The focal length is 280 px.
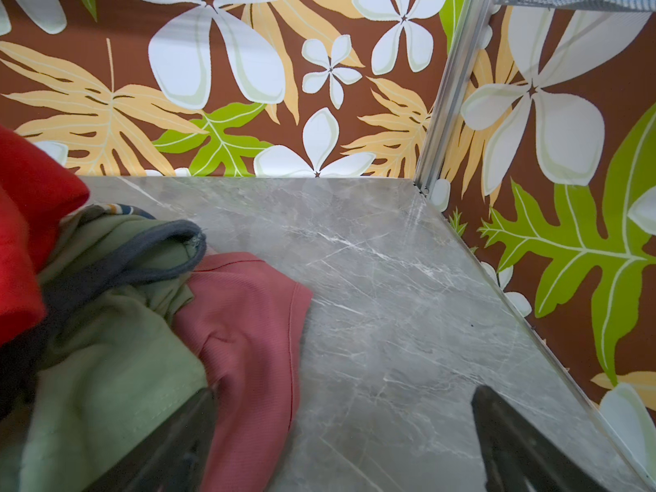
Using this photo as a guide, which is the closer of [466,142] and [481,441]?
[481,441]

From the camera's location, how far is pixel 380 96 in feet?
1.551

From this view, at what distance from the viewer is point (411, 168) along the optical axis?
56.6cm

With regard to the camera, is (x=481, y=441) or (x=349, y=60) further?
(x=349, y=60)

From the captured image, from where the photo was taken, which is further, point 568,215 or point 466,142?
point 466,142

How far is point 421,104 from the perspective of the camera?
0.491m

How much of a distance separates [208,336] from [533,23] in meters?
0.479

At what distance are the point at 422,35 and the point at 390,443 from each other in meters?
0.510

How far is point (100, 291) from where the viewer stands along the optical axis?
14.3cm

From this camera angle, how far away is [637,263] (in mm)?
234

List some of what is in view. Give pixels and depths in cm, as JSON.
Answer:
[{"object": "pink cloth", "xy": [247, 319], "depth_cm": 21.4}]

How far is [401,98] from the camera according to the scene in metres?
0.479

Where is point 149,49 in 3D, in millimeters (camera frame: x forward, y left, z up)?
(392, 243, 253)

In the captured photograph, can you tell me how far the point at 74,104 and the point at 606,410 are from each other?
75.4 cm

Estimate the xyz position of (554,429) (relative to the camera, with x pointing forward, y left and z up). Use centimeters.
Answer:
(21.8, -18.7, -14.2)

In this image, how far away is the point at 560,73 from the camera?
0.973ft

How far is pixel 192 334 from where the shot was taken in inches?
6.68

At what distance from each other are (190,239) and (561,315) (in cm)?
39.3
